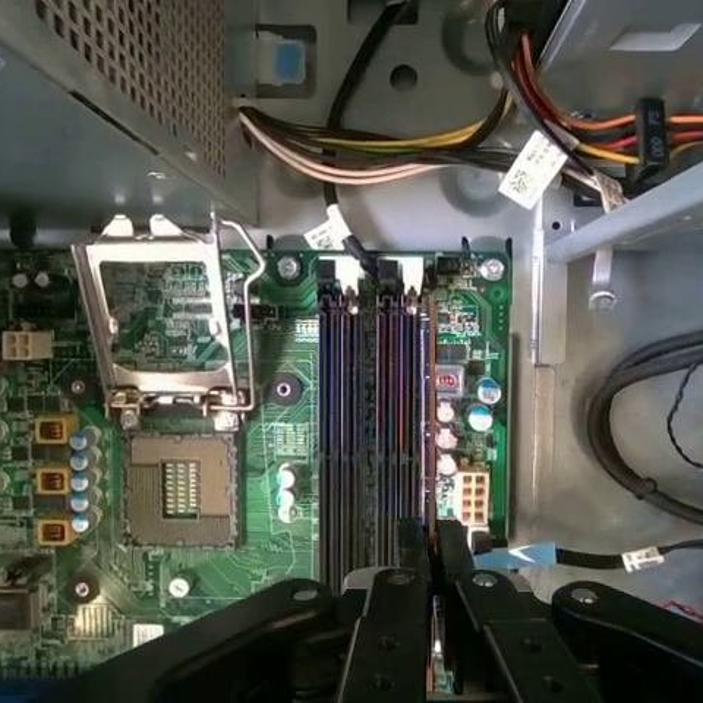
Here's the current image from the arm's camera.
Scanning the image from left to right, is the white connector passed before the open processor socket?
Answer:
no
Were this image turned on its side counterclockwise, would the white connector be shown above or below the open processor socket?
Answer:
above
